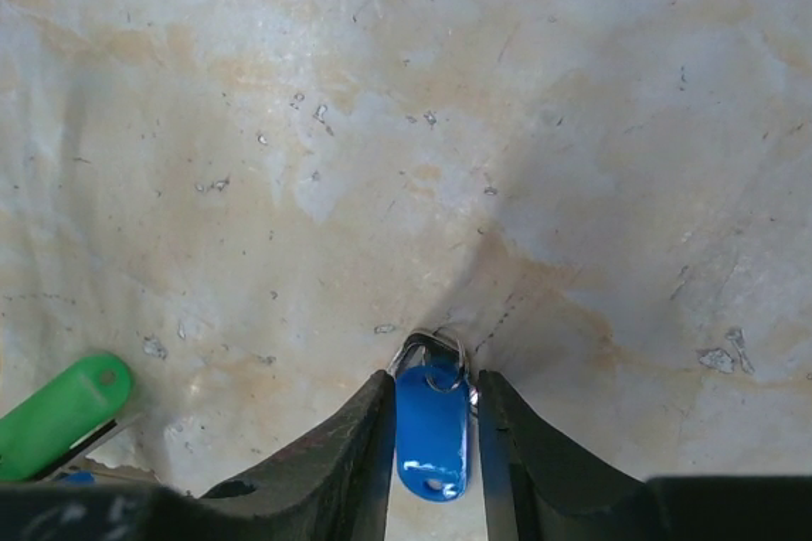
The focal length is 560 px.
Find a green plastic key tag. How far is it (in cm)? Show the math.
Pixel: (64, 411)
Edges: (40, 391), (77, 442)
Apparent size = sqrt((77 - 40)**2 + (442 - 391)**2) = 63 px
Actual size ~ 2.0 cm
Distance = focal length * actual size / apparent size = 560 * 2.0 / 63 = 17.8 cm
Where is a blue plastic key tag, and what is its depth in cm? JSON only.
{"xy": [430, 435], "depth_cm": 15.1}
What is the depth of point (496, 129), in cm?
12.7
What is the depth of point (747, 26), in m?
0.11
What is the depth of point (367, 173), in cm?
14.0
